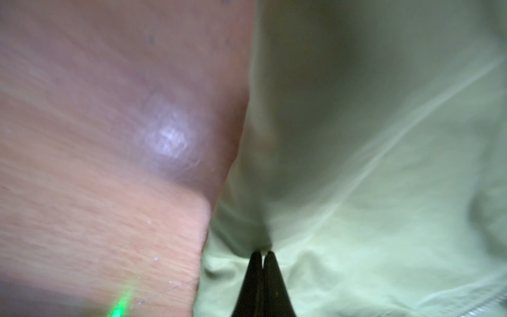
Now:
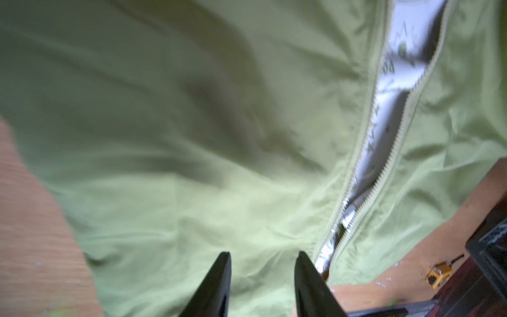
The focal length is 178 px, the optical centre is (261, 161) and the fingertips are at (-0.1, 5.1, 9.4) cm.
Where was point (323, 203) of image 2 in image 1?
[475, 291]
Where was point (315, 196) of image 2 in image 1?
[476, 283]
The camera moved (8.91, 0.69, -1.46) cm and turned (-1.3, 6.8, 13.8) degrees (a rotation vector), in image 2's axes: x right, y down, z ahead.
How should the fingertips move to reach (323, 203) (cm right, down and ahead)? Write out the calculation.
Match in image 1: (475, 291)
Lens distortion: small
With the camera's turn undone = (475, 291) rotated by (1.3, -6.8, -13.8) degrees = (447, 225)
Parallax in x = 447 - 323 = 124 px
Pixels from centre = 447 - 261 = 186 px
Depth = (focal length · move right - pixels from centre · move ahead) / parallax = (178 · 8.91 - 186 · (-1.46)) / 124 = (1585.98 - (-271.56)) / 124 = 1857.54 / 124 = 15.0 cm
Right of the camera ≈ 5.2 cm
Down from the camera ≈ 3.3 cm
From the fingertips = (right, down, depth) - fingertips = (5.2, 3.3, 15.0) - (-0.1, 5.1, 9.4) = (5.3, -1.8, 5.6) cm
If I closed now, would that point be between the fingertips? no
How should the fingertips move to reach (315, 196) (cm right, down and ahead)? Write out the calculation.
Match in image 1: (476, 283)
Lens distortion: small
With the camera's turn undone = (476, 283) rotated by (1.3, -6.8, -13.8) degrees = (447, 218)
Parallax in x = 447 - 315 = 132 px
Pixels from centre = 447 - 261 = 186 px
Depth = (focal length · move right - pixels from centre · move ahead) / parallax = (178 · 8.91 - 186 · (-1.46)) / 132 = (1585.98 - (-271.56)) / 132 = 1857.54 / 132 = 14.1 cm
Right of the camera ≈ 4.3 cm
Down from the camera ≈ 2.6 cm
From the fingertips = (right, down, depth) - fingertips = (4.3, 2.6, 14.1) - (-0.1, 5.1, 9.4) = (4.4, -2.5, 4.7) cm
If I closed now, would that point be between the fingertips? no
